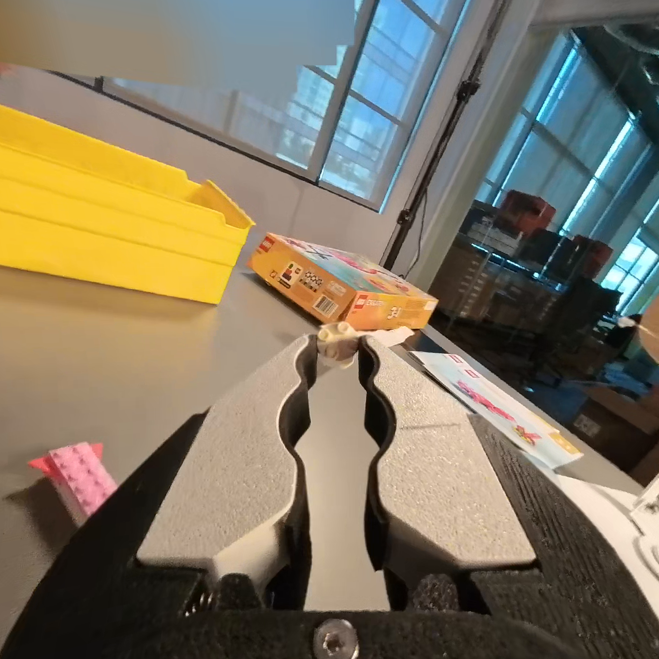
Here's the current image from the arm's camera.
In this image, the depth of the small cream studded brick near (x=335, y=334) is roughly 5.7in.
From the viewpoint of this photo, point (x=589, y=300) is 133.5in away.
The z-distance from the camera to the pink brick assembly near (x=79, y=479) is 6.8in.
Of point (x=547, y=144) and point (x=316, y=346), the one sitting further away is point (x=547, y=144).
Point (x=337, y=589) has a depth from the camera of 7.3in.
In terms of distance to the camera, between point (x=470, y=197) and point (x=296, y=496) the larger belongs to point (x=470, y=197).
